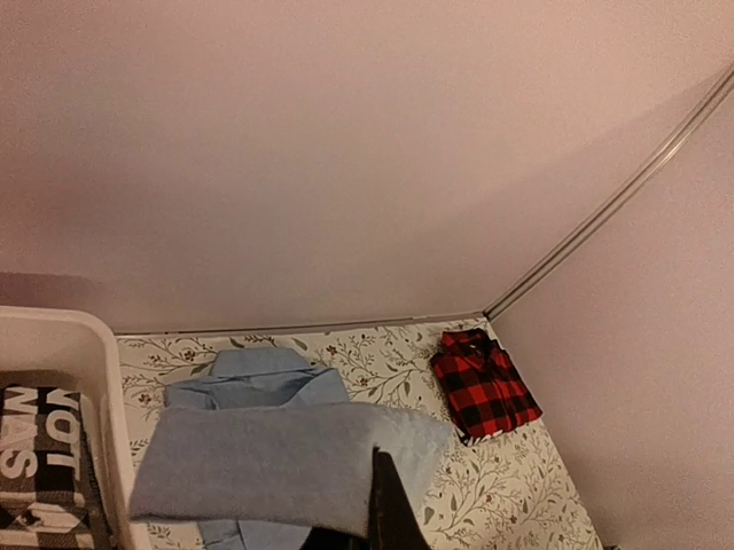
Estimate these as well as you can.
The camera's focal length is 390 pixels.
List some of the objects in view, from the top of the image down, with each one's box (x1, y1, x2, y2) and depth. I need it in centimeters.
- white plastic basket: [0, 306, 150, 550]; 29.7 cm
- red plaid shirt: [431, 329, 541, 445]; 70.4 cm

